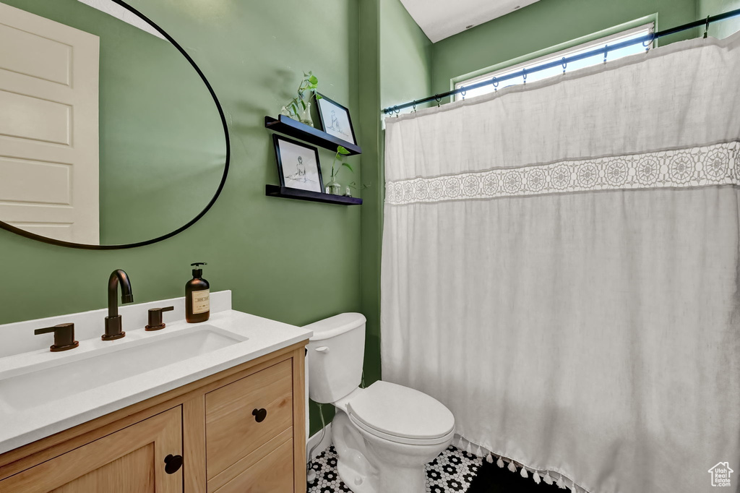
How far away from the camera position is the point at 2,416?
0.51m

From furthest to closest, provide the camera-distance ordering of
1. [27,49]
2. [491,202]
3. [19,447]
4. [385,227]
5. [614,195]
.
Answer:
[385,227]
[491,202]
[614,195]
[27,49]
[19,447]

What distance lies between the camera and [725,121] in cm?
112

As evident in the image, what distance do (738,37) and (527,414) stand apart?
1.70 metres

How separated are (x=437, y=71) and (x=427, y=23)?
0.34m

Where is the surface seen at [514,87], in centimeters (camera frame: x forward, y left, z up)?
(149, -70, 78)

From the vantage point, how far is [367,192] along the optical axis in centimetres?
199

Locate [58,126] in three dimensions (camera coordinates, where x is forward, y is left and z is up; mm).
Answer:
(858, 879, 339)

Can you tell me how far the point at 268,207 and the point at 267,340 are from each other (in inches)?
28.6

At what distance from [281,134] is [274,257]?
597mm

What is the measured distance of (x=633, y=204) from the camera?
1273 mm

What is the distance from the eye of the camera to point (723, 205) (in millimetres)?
1126

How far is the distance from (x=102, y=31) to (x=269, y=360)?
1.13 metres

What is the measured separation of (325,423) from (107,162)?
5.22 ft

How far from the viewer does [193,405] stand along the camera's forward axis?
2.27 feet

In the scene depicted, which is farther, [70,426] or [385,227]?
[385,227]

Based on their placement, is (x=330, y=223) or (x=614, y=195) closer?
(x=614, y=195)

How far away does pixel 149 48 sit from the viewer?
1041 mm

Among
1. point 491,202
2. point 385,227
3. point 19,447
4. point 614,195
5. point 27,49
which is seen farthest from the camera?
point 385,227

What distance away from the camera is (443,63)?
247 centimetres

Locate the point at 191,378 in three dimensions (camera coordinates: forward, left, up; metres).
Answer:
(0.67, 0.40, -0.29)

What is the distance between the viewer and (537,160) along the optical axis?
4.77ft
